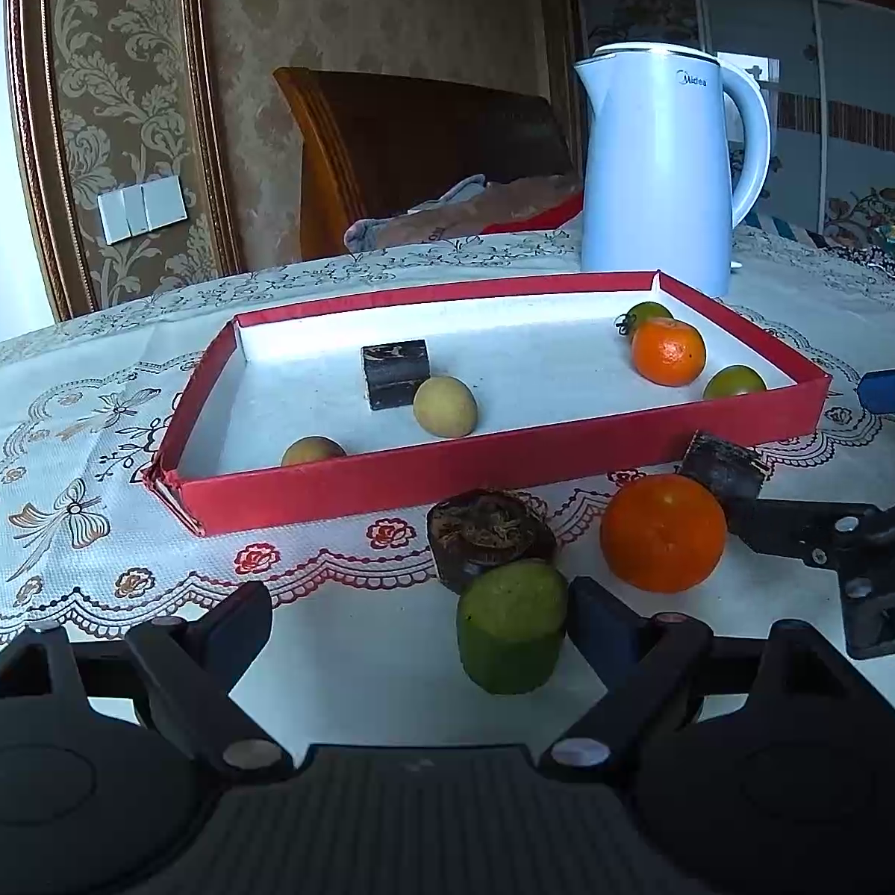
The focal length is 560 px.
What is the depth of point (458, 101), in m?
1.576
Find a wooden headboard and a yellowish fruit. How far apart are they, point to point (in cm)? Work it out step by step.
Wooden headboard: at (387, 142), depth ≈ 127.1 cm
Yellowish fruit: at (446, 408), depth ≈ 25.5 cm
Gap across the image ≈ 78.0 cm
Depth gap = 127.1 - 25.5 = 101.6 cm
Straight-line distance = √(gap across the image² + depth gap²) = √(78.0² + 101.6²) = 128.1 cm
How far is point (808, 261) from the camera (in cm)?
57.9
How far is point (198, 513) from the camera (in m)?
0.204
